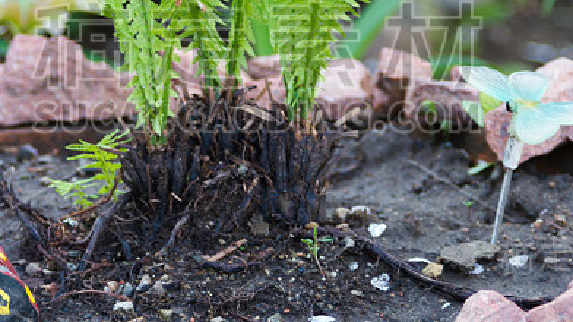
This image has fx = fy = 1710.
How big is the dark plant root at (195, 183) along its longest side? 24 cm
